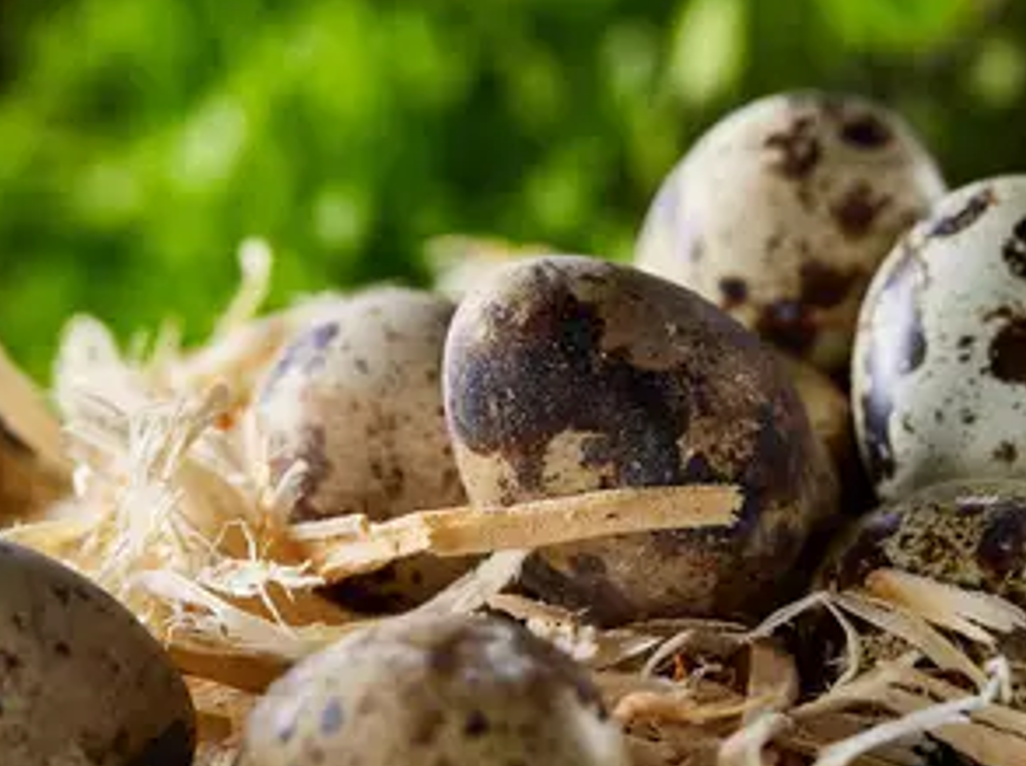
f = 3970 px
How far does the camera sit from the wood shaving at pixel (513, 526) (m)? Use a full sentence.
The z-distance from the camera to the wood shaving at pixel (513, 526) is 0.299 m.
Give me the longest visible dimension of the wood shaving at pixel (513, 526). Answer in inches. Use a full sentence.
The length of the wood shaving at pixel (513, 526) is about 1.3 in.
